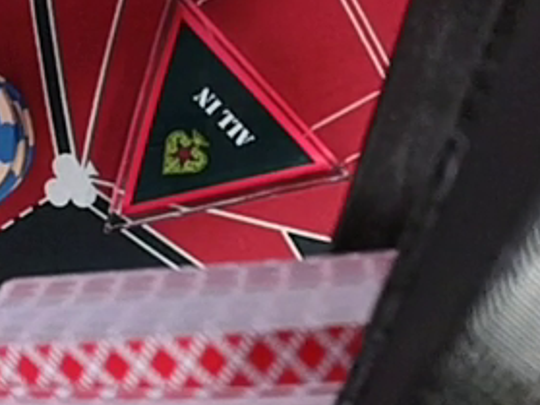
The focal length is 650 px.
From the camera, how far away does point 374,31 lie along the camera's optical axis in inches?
6.71

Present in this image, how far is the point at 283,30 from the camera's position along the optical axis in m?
0.171

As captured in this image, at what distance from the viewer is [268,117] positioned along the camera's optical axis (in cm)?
17.3

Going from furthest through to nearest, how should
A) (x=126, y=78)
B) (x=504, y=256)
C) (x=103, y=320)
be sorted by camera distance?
(x=126, y=78) → (x=103, y=320) → (x=504, y=256)

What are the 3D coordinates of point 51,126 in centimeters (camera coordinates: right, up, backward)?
(-6.2, 2.1, -17.8)

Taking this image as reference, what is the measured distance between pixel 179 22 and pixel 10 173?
61mm

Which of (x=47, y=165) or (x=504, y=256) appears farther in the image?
(x=47, y=165)

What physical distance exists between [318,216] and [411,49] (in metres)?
0.124

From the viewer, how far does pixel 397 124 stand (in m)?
0.062

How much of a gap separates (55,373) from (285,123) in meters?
0.130

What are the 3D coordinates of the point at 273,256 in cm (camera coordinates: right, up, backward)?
(0.1, -1.6, -19.0)

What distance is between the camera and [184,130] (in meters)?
0.174

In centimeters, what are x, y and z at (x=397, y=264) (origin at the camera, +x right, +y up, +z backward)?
(0.9, -0.4, -4.3)

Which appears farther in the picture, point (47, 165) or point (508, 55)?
point (47, 165)

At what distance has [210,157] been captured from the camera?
0.579 ft

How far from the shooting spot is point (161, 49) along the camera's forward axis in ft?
0.548

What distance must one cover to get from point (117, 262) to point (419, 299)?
0.161 meters

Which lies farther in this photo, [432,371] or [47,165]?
[47,165]

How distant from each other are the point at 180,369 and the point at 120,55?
0.449 ft

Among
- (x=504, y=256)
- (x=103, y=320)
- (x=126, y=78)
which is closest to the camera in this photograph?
(x=504, y=256)

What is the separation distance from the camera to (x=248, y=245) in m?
0.189

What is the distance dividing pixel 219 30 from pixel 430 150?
0.371ft

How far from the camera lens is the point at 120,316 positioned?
53mm
